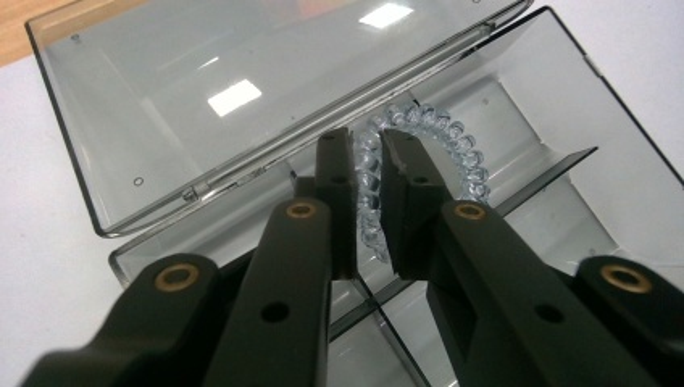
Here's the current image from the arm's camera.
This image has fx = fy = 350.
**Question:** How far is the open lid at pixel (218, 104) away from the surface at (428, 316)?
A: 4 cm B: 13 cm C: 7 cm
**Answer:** B

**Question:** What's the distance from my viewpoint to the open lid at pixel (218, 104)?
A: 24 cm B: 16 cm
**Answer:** B

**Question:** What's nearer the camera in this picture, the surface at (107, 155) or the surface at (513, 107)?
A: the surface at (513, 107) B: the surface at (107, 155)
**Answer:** B

